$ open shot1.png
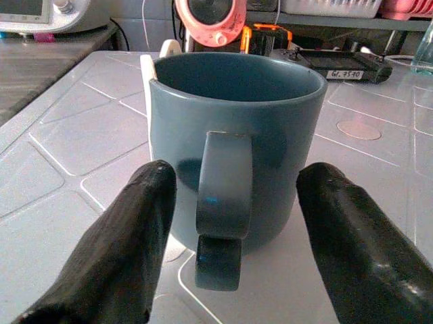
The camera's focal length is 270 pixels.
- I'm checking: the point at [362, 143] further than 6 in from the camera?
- Yes
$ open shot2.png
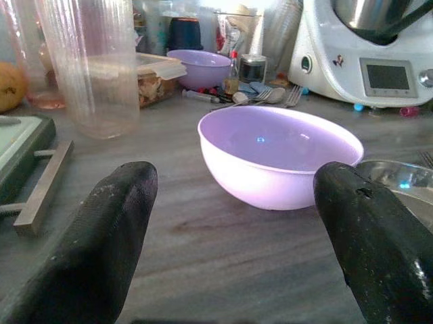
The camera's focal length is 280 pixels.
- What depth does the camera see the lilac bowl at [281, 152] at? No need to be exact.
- About 11 in.
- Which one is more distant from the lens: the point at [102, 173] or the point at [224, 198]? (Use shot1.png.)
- The point at [102, 173] sits farther back.
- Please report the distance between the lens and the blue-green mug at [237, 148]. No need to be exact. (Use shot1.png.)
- Estimated at 3 in.
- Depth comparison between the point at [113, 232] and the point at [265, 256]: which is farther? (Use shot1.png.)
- The point at [265, 256] is further away.
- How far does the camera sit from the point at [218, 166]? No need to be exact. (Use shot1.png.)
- Looks like 3 in.
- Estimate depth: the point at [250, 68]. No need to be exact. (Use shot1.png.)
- I'd say 7 in.
